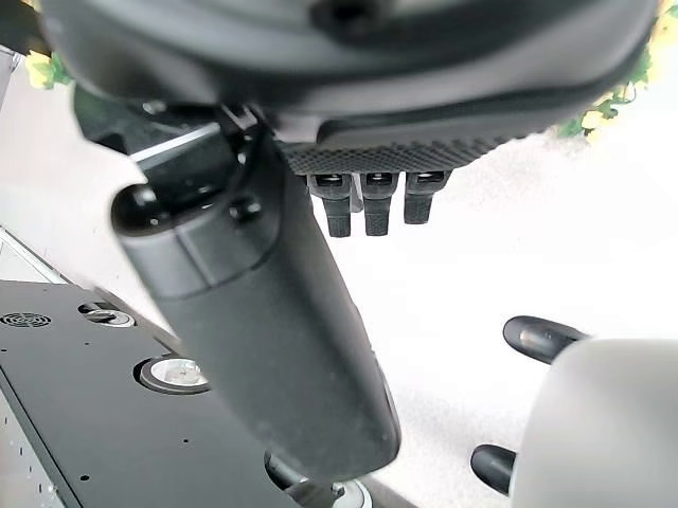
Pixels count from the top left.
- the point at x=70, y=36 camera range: 41 mm
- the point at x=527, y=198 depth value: 538 mm
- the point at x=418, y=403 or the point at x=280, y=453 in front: the point at x=280, y=453
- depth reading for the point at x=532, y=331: 504 mm
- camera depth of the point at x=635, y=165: 468 mm
